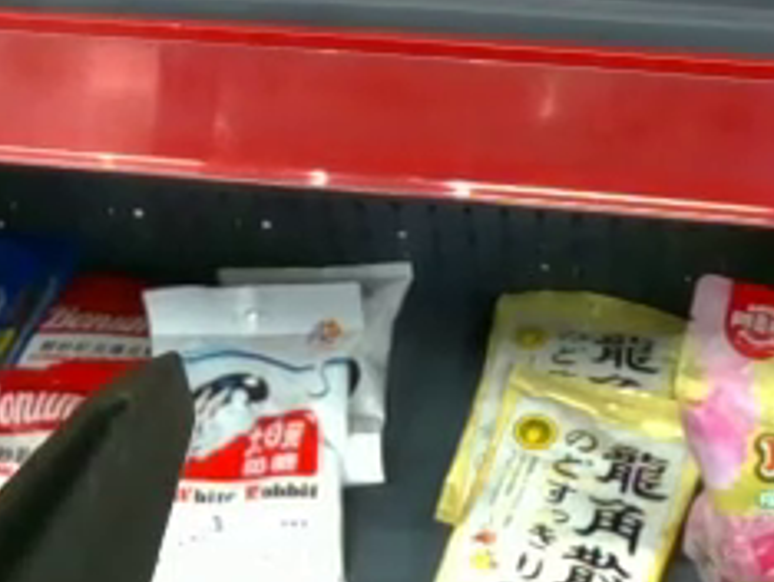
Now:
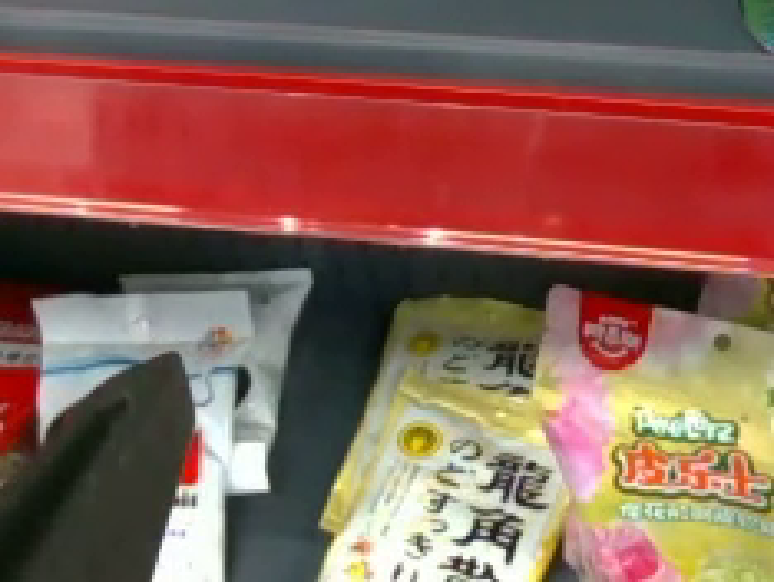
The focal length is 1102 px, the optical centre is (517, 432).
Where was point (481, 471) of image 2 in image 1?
[598, 462]
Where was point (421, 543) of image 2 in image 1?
[544, 534]
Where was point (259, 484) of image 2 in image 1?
[375, 475]
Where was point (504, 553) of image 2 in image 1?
[627, 543]
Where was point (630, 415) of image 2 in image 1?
out of view
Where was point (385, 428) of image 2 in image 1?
[498, 420]
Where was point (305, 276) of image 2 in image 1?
[406, 270]
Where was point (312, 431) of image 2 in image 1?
[423, 423]
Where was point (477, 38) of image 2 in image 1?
out of view
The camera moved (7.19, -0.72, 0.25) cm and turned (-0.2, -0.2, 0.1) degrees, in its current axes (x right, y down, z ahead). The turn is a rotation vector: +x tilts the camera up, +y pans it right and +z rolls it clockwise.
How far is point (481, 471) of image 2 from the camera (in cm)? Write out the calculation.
In image 1: (598, 462)
Lens distortion: small
Without the rotation = (598, 462) rotated by (0.2, 0.2, -0.1) degrees = (602, 458)
Parallax in x = 602 - 481 = 121 px
Pixels from centre = 602 - 517 = 85 px
Depth = (focal length × move right - pixels from centre × move ahead) / parallax = (1102 × 7.19 - 85 × 0.25) / 121 = (7923.38 - 21.25) / 121 = 7902.13 / 121 = 65.3 cm
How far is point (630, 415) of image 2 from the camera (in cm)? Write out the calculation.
In image 1: out of view, so can't triangulate
Depth by eye ≈ 52.1 cm
